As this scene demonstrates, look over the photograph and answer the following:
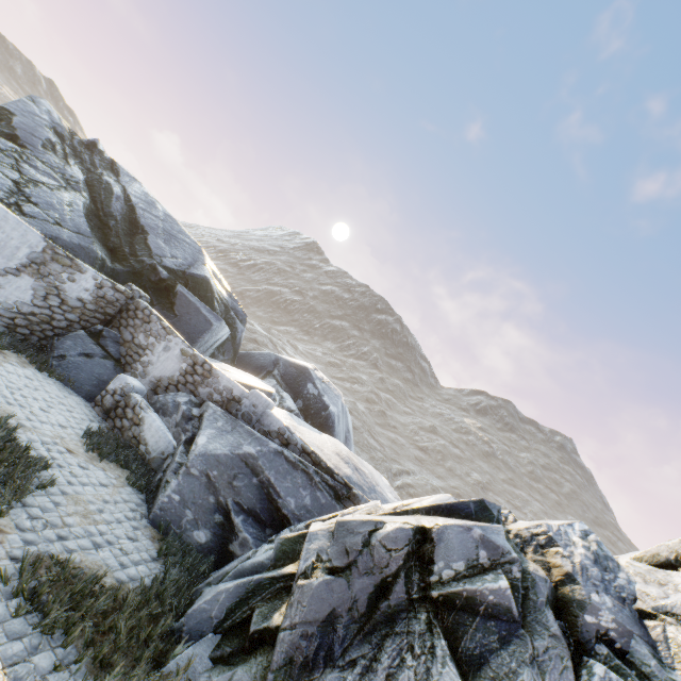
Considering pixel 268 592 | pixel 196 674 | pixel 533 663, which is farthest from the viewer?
pixel 268 592

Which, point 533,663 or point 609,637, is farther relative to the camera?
point 609,637

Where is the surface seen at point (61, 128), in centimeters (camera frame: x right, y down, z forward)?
(-1311, -996, 1598)

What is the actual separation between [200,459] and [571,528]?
739cm

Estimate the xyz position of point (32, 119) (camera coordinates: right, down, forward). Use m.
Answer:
(-13.34, -9.56, 14.75)

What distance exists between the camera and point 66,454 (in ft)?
23.2

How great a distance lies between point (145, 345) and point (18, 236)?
4.16 m

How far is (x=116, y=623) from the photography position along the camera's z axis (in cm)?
452

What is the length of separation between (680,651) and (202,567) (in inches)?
282

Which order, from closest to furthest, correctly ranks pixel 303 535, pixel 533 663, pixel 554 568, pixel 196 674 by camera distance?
pixel 533 663 < pixel 196 674 < pixel 554 568 < pixel 303 535

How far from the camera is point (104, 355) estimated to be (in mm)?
10836

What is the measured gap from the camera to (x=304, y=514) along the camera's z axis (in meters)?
7.96

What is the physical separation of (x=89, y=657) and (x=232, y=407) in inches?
246

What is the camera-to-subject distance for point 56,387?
9.27 metres

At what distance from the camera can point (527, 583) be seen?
4.48 metres

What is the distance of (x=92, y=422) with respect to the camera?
8.95 m

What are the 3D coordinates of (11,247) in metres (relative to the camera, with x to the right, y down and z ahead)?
(-8.37, -2.37, 8.66)

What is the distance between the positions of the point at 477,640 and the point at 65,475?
24.3ft

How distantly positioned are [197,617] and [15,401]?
6.21 m

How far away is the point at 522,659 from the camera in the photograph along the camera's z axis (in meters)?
3.79

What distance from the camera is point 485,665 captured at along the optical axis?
3.82 meters

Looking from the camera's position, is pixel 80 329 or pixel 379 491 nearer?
pixel 80 329

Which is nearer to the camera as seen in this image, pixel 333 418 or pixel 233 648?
pixel 233 648
